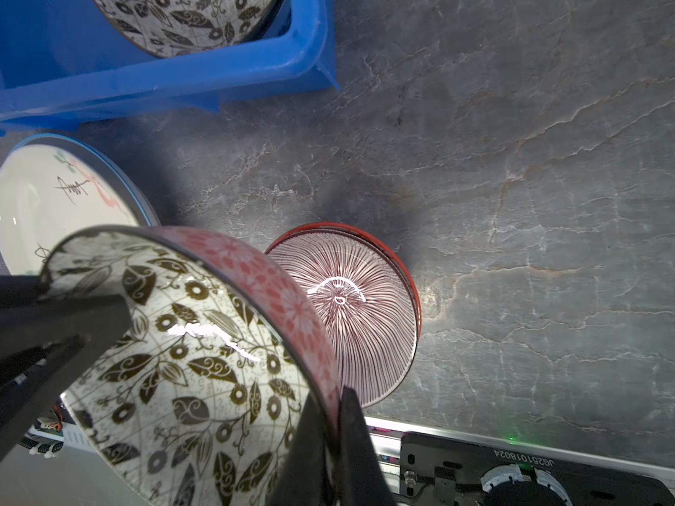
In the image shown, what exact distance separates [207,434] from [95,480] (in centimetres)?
45.3

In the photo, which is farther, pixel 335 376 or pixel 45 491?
pixel 45 491

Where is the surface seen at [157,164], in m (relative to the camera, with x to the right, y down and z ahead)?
(-0.167, -0.077, 0.256)

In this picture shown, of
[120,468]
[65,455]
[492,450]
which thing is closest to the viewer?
[120,468]

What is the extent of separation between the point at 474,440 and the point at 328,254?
0.700 feet

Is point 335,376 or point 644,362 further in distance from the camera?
point 644,362

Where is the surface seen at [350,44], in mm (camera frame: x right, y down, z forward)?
(9, -138, 198)

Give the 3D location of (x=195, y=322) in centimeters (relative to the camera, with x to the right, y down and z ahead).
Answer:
(-6.9, 3.2, 13.8)

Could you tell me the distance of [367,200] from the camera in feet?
0.733

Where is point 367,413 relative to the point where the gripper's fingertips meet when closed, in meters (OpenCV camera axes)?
(0.032, 0.095, 0.180)

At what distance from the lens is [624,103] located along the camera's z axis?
17.6 centimetres

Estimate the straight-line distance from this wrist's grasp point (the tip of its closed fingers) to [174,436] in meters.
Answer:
0.087

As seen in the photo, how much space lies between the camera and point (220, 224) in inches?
10.16

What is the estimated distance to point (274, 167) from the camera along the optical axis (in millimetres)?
233

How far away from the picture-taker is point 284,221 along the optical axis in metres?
0.243

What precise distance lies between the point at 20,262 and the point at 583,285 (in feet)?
1.646

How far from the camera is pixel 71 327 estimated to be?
0.097 meters

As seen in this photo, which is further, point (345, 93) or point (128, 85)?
point (345, 93)

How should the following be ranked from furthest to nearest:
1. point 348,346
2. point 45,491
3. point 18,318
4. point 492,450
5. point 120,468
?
point 45,491 > point 492,450 > point 348,346 > point 120,468 > point 18,318

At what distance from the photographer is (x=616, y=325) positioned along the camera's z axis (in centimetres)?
20.9

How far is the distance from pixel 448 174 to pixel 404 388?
0.175 m

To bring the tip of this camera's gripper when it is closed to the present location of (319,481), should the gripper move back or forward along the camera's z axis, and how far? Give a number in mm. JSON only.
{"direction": "back", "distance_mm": 34}

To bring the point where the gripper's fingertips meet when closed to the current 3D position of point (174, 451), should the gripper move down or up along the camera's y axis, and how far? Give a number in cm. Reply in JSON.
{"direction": "down", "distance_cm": 3.7}

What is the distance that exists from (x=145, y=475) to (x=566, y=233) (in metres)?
0.272

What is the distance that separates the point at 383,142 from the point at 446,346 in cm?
16.2

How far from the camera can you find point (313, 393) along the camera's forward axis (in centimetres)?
7.4

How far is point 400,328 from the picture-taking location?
0.559ft
